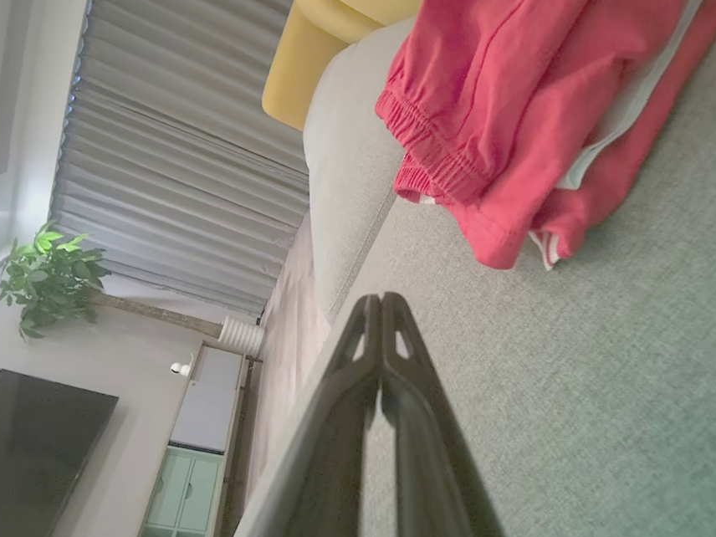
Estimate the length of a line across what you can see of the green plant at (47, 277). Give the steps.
Real size ≈ 69.8 cm
Opposite edges: (0, 292), (99, 263)
Size in pixels = √((99 - 0)² + (292 - 263)²) = 103 px
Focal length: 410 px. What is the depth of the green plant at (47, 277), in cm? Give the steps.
Depth = focal length × real size / size in pixels = 410 × 69.8 / 103 = 277.8 cm
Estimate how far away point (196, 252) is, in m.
3.915
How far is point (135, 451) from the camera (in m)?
2.539
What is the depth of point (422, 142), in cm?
18.8
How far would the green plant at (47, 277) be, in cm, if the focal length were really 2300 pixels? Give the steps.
Depth = focal length × real size / size in pixels = 2300 × 69.8 / 103 = 1558.6 cm
